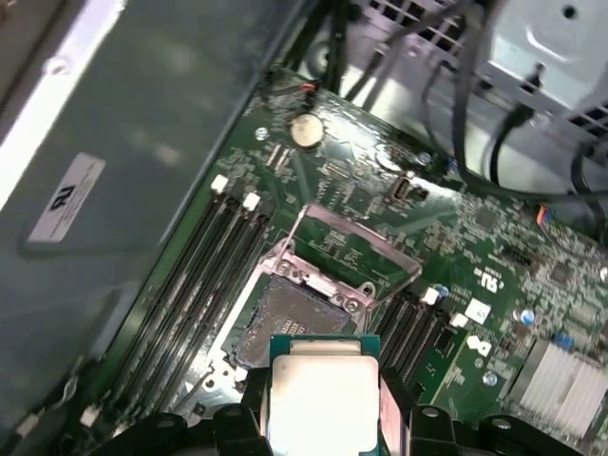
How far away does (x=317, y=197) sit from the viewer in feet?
0.754

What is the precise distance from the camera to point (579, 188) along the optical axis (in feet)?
0.734

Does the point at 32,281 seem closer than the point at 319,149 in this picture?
Yes

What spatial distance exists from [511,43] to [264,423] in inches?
6.86

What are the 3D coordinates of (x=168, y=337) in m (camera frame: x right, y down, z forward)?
(-0.079, 0.063, 0.223)

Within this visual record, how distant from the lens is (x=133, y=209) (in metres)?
0.163

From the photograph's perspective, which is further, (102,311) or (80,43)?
(102,311)

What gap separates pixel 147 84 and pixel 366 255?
6.01 inches

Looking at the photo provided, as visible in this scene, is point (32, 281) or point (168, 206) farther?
point (168, 206)

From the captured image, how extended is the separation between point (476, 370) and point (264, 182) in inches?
6.80

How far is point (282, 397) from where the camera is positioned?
0.483 feet

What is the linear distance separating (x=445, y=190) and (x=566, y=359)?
125 mm

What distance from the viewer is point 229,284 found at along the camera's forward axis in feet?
0.735

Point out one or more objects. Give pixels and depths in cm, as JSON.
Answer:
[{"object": "open socket", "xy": [294, 319], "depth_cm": 22.4}]

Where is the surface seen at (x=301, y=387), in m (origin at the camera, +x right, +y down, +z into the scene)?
(0.000, 0.061, 0.148)

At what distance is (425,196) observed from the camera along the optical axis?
22.7cm

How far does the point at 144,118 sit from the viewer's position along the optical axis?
0.434 feet

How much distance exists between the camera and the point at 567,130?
0.814 ft
